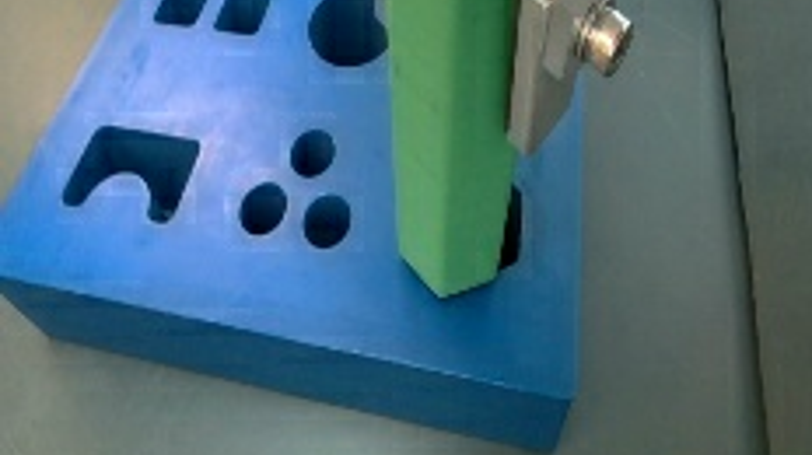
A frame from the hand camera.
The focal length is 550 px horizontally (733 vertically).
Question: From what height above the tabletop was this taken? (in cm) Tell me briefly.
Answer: The camera is at 22.7 cm.

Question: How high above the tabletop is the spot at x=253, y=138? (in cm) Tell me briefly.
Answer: It's 4.9 cm up.

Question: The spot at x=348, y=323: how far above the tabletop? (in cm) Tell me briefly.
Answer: Its height is 4.9 cm.

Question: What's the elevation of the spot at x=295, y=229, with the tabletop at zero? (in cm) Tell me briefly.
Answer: It's 5.0 cm up.

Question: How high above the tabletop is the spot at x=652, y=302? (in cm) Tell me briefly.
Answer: It's 0.0 cm up.

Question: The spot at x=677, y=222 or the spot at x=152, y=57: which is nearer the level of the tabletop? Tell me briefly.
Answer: The spot at x=677, y=222 is lower.

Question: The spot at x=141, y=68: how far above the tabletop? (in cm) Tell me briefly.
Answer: Its height is 4.9 cm.

